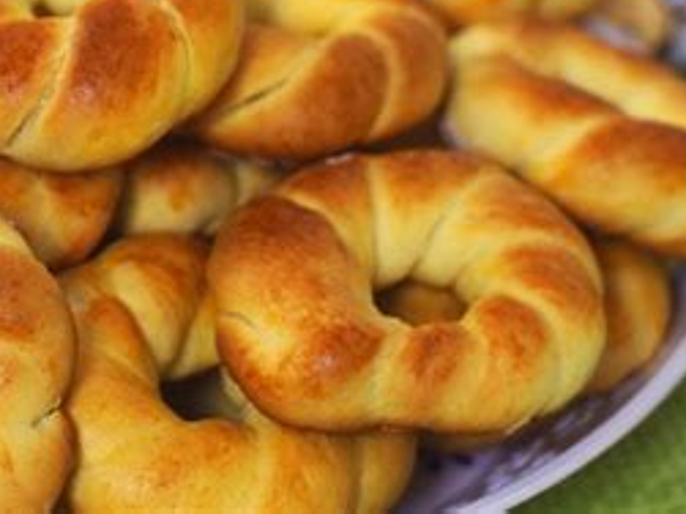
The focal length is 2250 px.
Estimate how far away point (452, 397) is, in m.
0.47
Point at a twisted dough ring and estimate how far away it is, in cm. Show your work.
Position in the image: (386, 244)
Edge pixels: (211, 285), (599, 307)
Span in the image = sqrt((599 - 211)**2 + (307 - 285)**2) = 389 px
True span ~ 8.3 cm
Depth = focal length * true span / span in the image = 2250 * 8.3 / 389 = 48.0 cm
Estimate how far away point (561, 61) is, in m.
0.56
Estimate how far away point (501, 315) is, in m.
0.48
